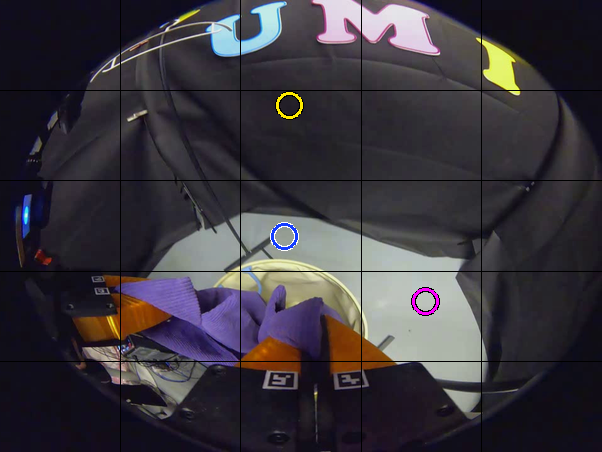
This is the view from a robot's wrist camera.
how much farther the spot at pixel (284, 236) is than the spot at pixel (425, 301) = 0.302 metres
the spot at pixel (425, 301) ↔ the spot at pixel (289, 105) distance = 1.045 metres
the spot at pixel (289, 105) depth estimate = 0.551 metres
